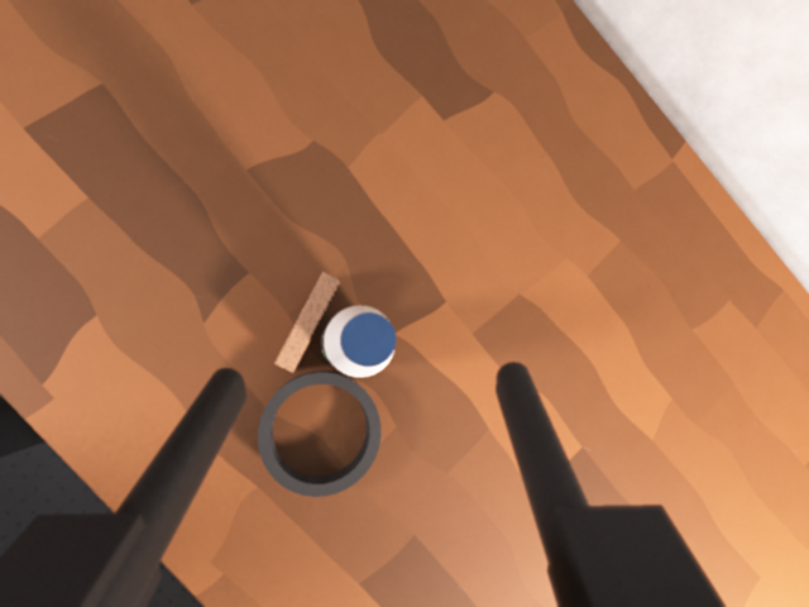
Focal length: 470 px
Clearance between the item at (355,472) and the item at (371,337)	0.4 centimeters
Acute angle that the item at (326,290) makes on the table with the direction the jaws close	63 degrees
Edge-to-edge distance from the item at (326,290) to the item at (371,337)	0.7 centimeters
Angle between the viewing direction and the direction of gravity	13 degrees
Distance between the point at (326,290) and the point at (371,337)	11.2 centimeters
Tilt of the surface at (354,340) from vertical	90 degrees
